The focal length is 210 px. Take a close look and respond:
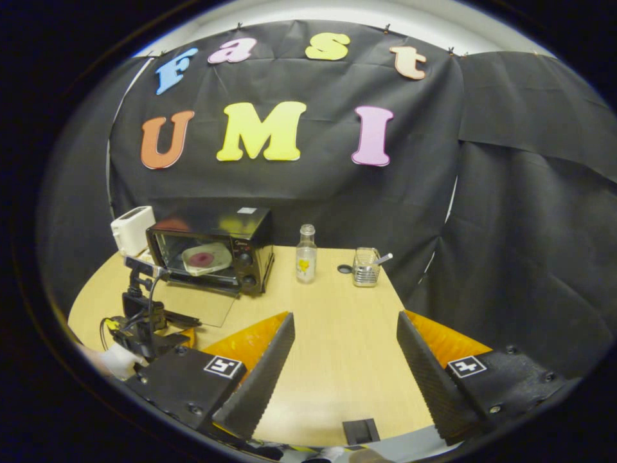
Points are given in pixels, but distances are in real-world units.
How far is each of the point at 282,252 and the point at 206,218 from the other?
0.335 m

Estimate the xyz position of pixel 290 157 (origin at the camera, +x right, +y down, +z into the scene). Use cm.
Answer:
(-8.0, -32.7, 75.9)

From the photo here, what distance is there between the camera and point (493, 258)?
0.526 metres

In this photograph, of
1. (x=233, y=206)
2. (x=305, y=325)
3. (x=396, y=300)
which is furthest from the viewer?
(x=233, y=206)

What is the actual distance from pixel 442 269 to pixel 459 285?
148mm

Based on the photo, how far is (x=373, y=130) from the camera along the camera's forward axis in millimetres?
701

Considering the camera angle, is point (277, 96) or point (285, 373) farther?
point (277, 96)

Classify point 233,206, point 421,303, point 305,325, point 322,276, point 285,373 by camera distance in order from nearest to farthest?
point 285,373 < point 305,325 < point 322,276 < point 233,206 < point 421,303

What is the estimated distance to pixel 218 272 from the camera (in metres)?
0.548

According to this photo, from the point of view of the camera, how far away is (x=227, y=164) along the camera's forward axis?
76.0 centimetres

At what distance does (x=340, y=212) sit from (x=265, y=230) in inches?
14.02

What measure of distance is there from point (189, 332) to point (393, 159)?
3.098 ft

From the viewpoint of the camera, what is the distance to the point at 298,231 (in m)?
0.859

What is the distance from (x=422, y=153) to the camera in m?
0.728

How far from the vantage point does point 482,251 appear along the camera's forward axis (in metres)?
0.590

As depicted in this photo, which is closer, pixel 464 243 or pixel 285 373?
pixel 285 373

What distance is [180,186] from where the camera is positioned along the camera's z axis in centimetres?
74.9

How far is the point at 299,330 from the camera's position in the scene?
16.64 inches

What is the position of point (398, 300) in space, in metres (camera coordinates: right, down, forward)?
(0.254, 0.227, 0.520)

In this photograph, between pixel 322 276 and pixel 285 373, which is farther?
pixel 322 276

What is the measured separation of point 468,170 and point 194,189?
1.189 metres

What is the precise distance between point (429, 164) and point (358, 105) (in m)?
0.421

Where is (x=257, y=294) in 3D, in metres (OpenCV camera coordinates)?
(-0.148, 0.196, 0.543)
